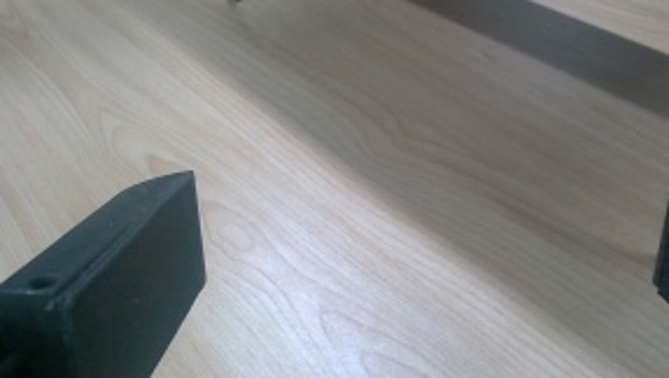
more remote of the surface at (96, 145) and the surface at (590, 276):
the surface at (96, 145)
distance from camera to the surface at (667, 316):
28.3 cm
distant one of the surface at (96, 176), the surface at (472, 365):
the surface at (96, 176)
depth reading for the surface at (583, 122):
40.2 cm
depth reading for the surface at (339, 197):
37.4 cm
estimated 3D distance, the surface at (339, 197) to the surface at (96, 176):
19.2 cm
